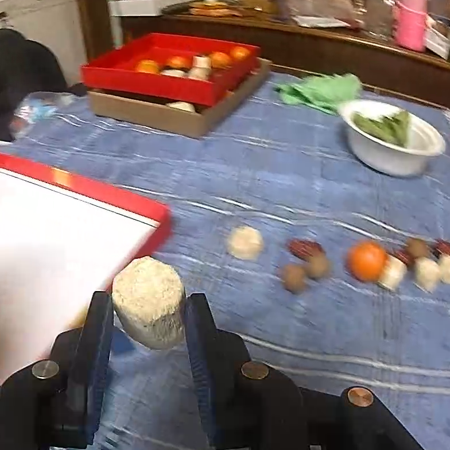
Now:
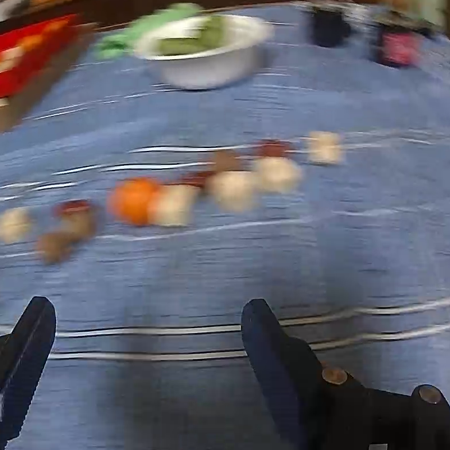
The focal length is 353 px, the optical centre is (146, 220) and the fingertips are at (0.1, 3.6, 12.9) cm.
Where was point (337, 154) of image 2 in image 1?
out of view
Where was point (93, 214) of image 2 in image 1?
[326, 259]
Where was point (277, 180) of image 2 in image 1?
out of view
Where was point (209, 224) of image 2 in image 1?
[408, 294]
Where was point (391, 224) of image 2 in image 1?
out of view
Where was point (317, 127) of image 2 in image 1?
out of view
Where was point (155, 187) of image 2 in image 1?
[386, 256]
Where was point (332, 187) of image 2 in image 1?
out of view
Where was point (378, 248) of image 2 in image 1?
out of view
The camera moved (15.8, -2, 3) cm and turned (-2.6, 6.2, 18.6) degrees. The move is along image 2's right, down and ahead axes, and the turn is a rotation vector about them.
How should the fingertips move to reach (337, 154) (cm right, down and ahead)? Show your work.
In image 1: out of view, so can't triangulate
Depth by eye ≈ 23.4 cm
Right of the camera ≈ 14.3 cm
Down from the camera ≈ -5.0 cm
From the fingertips = (right, down, depth) - fingertips = (14.3, -5.0, 23.4) - (0.1, 3.6, 12.9) = (14.2, -8.6, 10.5) cm
If I closed now, would that point be between the fingertips? no
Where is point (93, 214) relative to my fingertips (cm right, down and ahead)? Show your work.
In image 1: (326, 259)
Lens distortion: too large to triangulate
Depth by eye ≈ 24.9 cm
Right of the camera = (x - centre x) · depth / focal length = (93 - 146) · 24.9 / 353 = -3.7 cm
Down from the camera = (y - centre y) · depth / focal length = (214 - 220) · 24.9 / 353 = -0.4 cm
From the fingertips = (right, down, depth) - fingertips = (-3.7, -0.4, 24.9) - (0.1, 3.6, 12.9) = (-3.8, -4.0, 12.0) cm
If I closed now, would that point be between the fingertips? no
